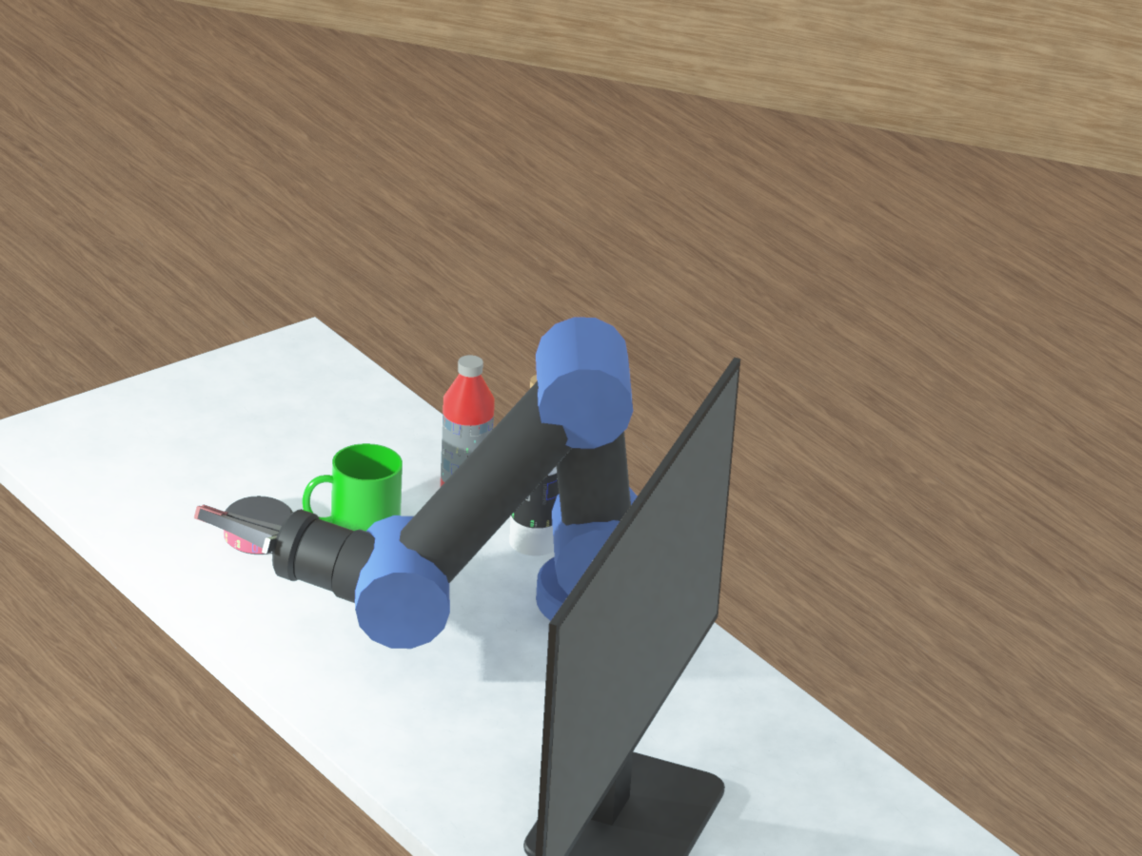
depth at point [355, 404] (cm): 483
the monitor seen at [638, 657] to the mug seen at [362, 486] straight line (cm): 62
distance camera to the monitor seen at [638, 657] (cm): 400
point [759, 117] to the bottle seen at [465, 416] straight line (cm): 264
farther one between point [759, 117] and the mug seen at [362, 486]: point [759, 117]
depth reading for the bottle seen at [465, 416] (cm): 460
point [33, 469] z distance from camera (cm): 467
